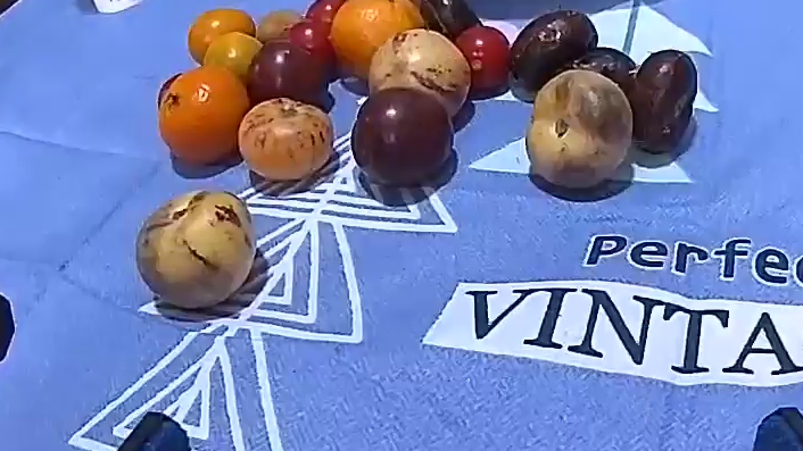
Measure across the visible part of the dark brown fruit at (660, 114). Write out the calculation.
Actual span ≈ 4.1 cm
Endpoints: (654, 151), (671, 50)
Apparent span = √((671 - 654)² + (151 - 50)²) = 102 px
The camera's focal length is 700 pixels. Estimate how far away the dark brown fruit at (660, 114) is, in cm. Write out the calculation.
Depth = focal length × actual span / apparent span = 700 × 4.1 / 102 = 28.1 cm
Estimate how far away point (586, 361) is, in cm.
20.7
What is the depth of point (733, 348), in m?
0.21
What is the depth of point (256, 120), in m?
0.28
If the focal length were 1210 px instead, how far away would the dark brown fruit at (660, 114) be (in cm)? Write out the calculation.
Depth = focal length × actual span / apparent span = 1210 × 4.1 / 102 = 48.6 cm
